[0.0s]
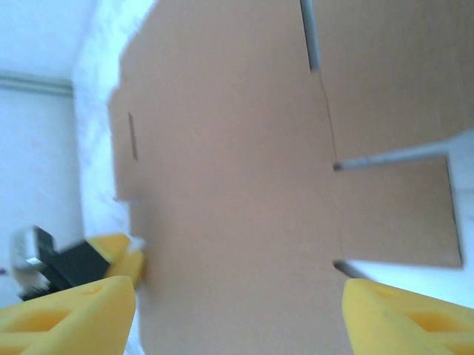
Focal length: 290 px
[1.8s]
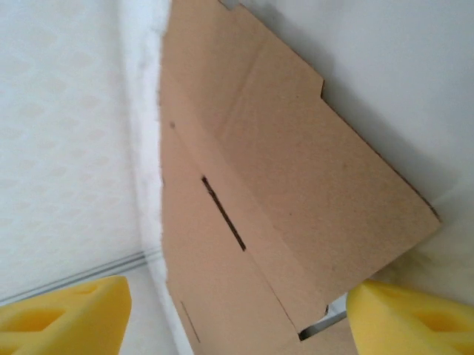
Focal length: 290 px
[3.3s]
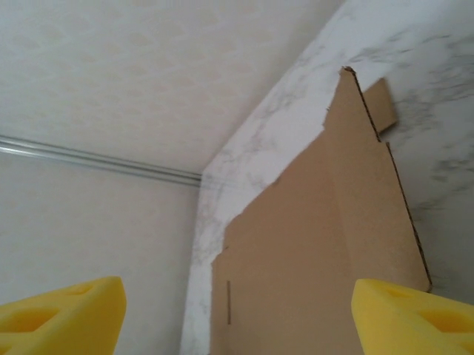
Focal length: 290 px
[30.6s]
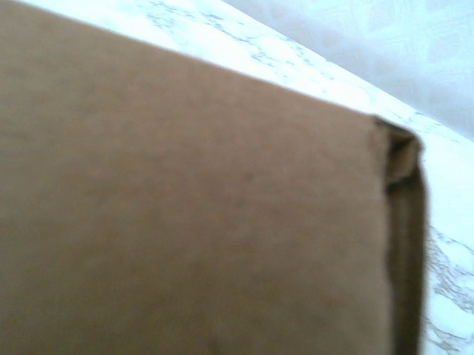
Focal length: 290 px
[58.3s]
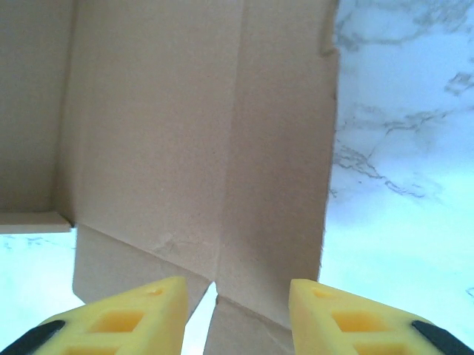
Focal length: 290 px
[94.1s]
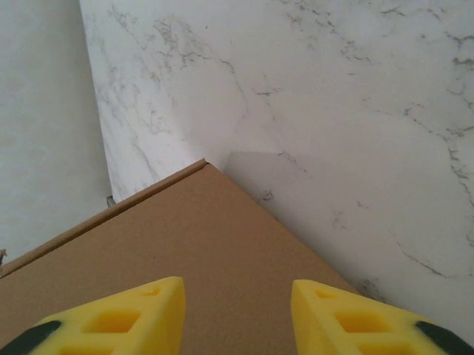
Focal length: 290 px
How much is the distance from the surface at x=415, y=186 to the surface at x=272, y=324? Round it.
3 inches
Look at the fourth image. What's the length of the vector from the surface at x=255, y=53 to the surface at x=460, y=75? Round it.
8 inches
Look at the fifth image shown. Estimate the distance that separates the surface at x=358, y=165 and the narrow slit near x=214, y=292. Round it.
5 inches
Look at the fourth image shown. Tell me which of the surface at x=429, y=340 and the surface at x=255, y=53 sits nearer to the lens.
the surface at x=429, y=340
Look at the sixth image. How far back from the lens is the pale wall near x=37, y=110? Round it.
21 inches
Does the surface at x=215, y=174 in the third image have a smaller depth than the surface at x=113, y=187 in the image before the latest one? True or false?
false
